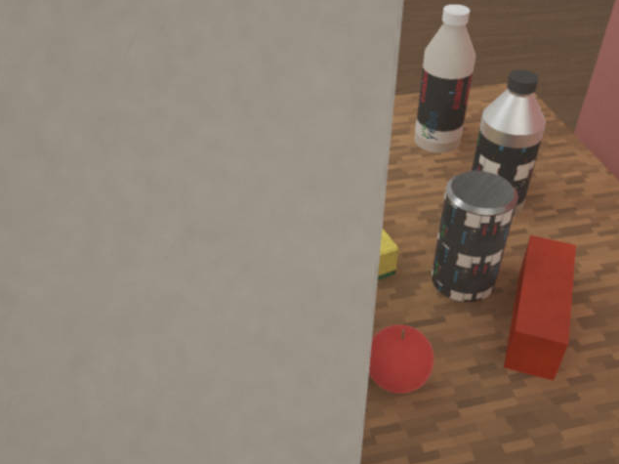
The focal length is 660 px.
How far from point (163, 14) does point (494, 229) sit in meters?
0.438

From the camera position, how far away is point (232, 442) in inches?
15.31

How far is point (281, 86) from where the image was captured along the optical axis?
24.1cm

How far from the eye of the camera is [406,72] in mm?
2786

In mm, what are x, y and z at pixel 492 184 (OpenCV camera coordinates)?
(171, -45, 609)

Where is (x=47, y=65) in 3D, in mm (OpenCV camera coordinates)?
(-88, -56, 225)

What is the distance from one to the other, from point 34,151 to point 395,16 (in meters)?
0.140

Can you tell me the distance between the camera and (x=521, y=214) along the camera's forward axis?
768mm

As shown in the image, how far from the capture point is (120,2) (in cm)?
21.5

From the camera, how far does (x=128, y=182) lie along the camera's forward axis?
260mm

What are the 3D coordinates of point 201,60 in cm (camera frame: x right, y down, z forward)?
(-3.7, -6.0, 23.1)

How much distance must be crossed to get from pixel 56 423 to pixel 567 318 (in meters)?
0.428

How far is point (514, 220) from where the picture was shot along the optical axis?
0.760m

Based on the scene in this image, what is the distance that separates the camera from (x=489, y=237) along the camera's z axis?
60.0cm

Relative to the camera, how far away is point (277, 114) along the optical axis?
249 millimetres
